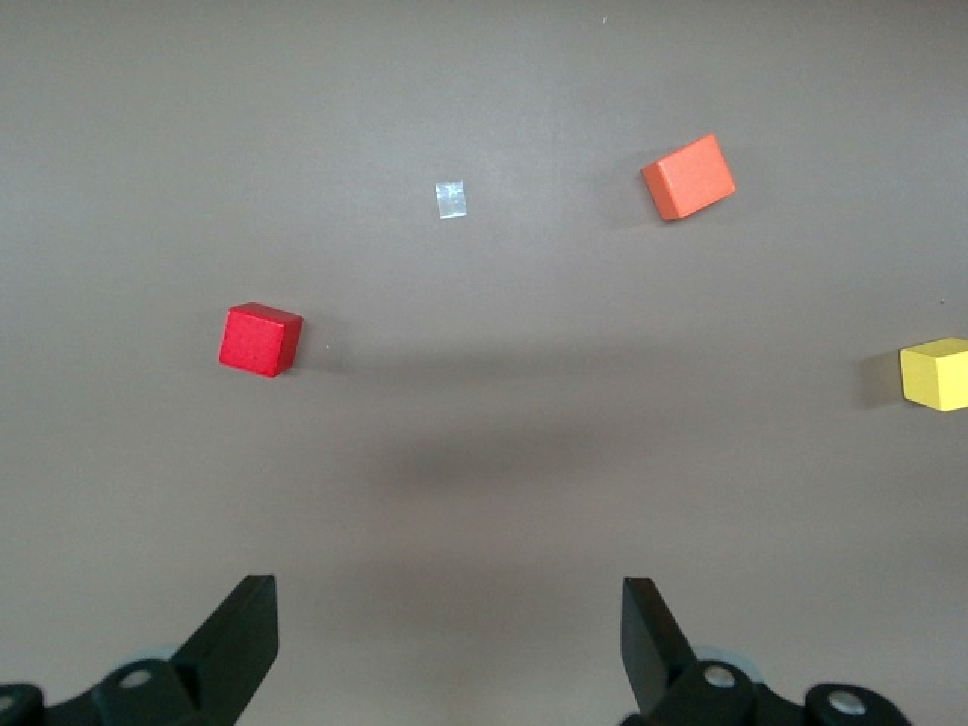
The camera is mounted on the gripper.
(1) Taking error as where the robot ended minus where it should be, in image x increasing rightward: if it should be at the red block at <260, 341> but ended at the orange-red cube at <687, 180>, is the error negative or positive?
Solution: positive
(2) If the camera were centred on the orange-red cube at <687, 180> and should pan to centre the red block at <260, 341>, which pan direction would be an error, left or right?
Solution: right
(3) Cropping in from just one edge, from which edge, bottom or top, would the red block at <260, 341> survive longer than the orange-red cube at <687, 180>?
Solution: top
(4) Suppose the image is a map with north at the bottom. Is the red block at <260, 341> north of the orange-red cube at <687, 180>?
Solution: yes
